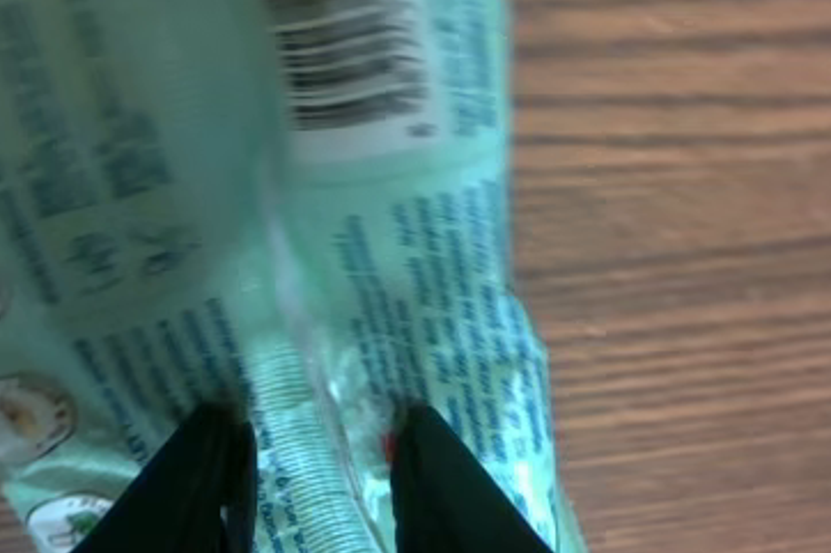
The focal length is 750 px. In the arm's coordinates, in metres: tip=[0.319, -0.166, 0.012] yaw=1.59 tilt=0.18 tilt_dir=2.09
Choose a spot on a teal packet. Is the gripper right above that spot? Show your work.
Teal packet: pixel (141, 127)
Going straight down, the gripper lands at: (288, 352)
Error right in the picture ~ -0.018 m
Error up in the picture ~ 0.038 m
Picture right, in the arm's axes = (cos(yaw), sin(yaw)) = (cos(1.59), sin(1.59)) = (-0.019, 1.000)
Picture up, in the arm's axes = (-sin(yaw), cos(yaw)) = (-1.000, -0.019)
Move = error right * picture right + error up * picture up = -0.018 * (-0.019, 1.000) + 0.038 * (-1.000, -0.019) = (-0.038, -0.019) m
New position = tip + move = (0.319, -0.166) + (-0.038, -0.019) = (0.281, -0.185) m
Length of the move = sqrt((-0.038)**2 + (-0.019)**2) = 0.042 m
Lined up (within 0.02 m)? 0.042 >= 0.02, so no
